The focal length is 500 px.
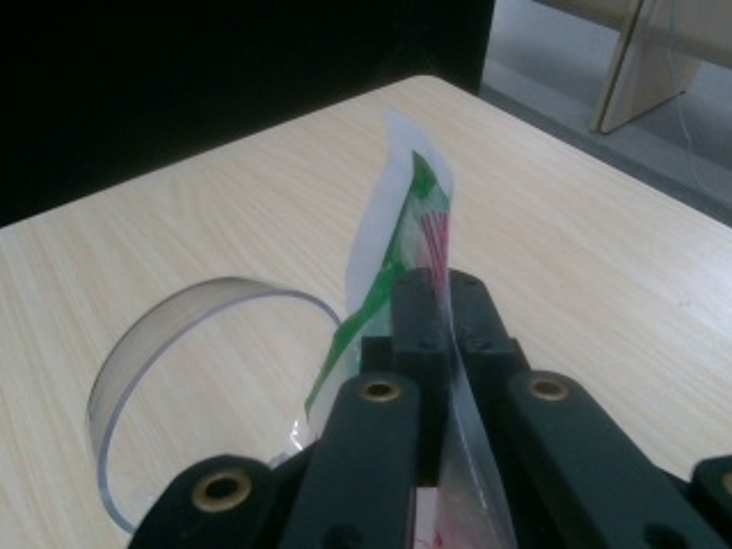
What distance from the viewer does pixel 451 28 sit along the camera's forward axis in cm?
122.0

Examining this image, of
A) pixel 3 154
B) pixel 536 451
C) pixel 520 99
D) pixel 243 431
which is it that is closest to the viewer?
pixel 536 451

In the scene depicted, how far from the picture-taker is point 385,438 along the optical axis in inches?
2.43

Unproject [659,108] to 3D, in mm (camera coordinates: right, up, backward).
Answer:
(1049, 592, -1721)

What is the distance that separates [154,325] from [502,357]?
0.09 m

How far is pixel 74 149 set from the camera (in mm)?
677

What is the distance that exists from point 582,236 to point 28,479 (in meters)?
0.41

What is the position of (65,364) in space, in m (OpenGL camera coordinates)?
(-0.197, -0.059, -0.332)

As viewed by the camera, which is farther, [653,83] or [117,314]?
[653,83]

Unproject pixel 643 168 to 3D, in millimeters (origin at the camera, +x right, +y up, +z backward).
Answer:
(860, 329, -1496)

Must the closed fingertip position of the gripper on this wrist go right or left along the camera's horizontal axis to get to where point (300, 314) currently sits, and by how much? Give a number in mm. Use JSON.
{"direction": "left", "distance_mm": 59}

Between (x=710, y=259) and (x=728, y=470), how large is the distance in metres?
0.40

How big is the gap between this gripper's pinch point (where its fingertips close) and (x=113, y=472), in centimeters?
25.2

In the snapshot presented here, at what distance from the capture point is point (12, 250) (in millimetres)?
409

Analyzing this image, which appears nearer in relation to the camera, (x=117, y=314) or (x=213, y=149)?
(x=117, y=314)

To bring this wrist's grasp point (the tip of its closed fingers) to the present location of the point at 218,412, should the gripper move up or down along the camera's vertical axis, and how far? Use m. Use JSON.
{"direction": "down", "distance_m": 0.077}

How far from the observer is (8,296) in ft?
1.23

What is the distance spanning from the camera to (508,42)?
2.13 m

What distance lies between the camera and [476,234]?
40.5 cm

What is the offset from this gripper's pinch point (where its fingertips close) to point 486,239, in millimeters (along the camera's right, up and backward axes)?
(85, 35, -290)

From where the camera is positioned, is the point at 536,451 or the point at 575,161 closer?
the point at 536,451

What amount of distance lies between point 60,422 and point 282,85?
71.6 centimetres

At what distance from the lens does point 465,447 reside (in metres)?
0.07

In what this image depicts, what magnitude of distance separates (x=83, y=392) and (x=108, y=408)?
23.3 cm

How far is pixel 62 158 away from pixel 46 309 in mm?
396

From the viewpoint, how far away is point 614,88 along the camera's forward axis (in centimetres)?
150.8

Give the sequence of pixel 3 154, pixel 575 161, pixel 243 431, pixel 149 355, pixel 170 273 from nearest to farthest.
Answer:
1. pixel 149 355
2. pixel 243 431
3. pixel 170 273
4. pixel 575 161
5. pixel 3 154
